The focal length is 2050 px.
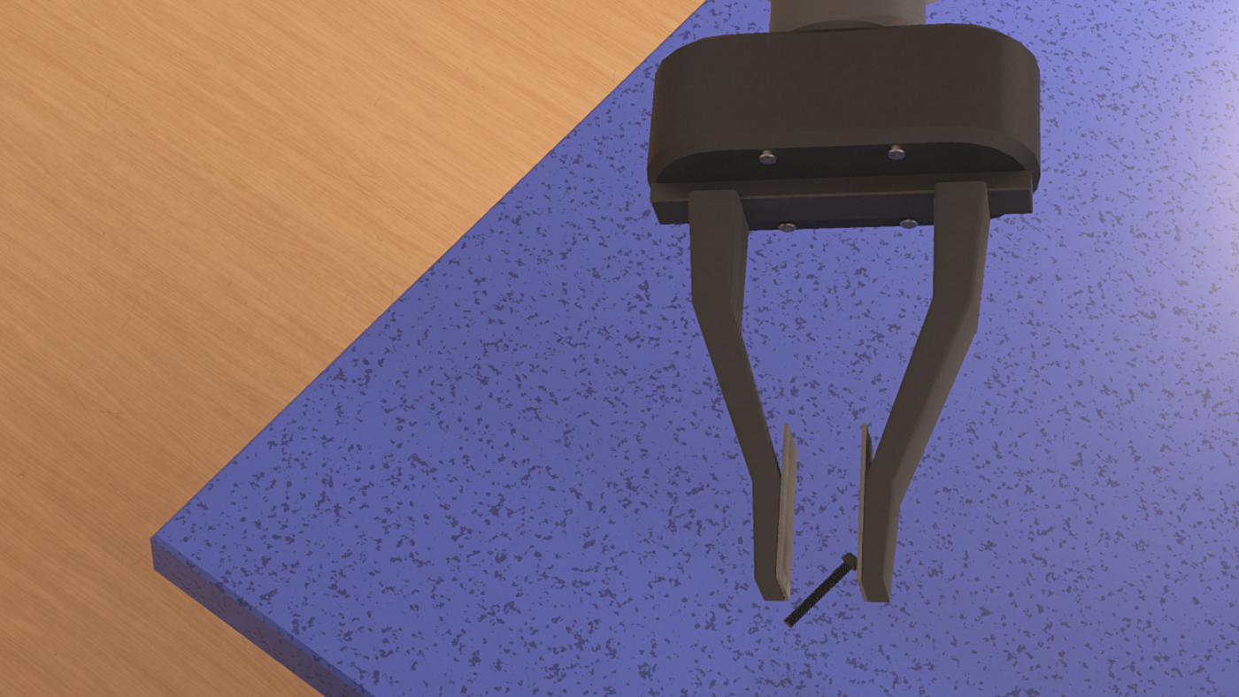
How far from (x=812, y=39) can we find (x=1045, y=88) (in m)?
0.504

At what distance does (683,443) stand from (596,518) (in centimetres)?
5.5

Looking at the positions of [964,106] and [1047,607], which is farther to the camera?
[1047,607]

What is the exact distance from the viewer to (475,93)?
2.068 meters

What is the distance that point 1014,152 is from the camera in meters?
0.534

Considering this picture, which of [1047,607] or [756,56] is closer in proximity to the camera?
[756,56]

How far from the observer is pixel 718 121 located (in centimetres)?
54.5

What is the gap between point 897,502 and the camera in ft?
1.695

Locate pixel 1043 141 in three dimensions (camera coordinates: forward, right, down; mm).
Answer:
(1004, 208, -102)

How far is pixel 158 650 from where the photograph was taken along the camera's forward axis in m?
1.678

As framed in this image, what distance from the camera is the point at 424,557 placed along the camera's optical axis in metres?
0.829

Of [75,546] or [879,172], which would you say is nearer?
[879,172]

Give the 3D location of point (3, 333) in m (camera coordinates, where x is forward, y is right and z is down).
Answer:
(1.834, -0.552, -0.013)

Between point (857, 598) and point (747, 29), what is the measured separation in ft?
1.047

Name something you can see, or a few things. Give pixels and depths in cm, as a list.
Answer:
- bolt (822,589): 50.8 cm

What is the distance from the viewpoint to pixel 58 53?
2029 mm

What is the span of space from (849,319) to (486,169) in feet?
3.688

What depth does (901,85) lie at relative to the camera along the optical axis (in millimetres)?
538
